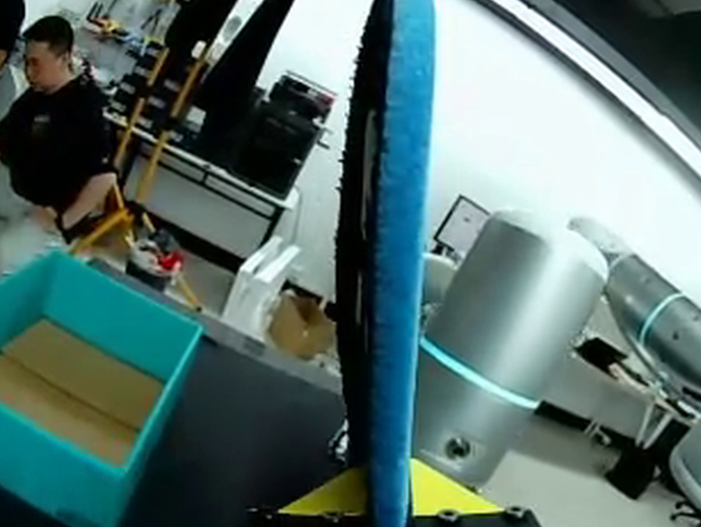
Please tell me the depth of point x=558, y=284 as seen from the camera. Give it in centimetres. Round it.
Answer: Maybe 28 centimetres.
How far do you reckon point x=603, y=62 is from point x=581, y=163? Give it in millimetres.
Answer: Somewhere around 854 millimetres.
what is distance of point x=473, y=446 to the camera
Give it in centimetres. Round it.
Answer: 29 centimetres, roughly.
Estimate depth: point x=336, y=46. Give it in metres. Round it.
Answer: Looks like 2.93 metres.
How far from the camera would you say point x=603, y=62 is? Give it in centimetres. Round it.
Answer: 254 centimetres from the camera.
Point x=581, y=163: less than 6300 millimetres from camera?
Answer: Yep
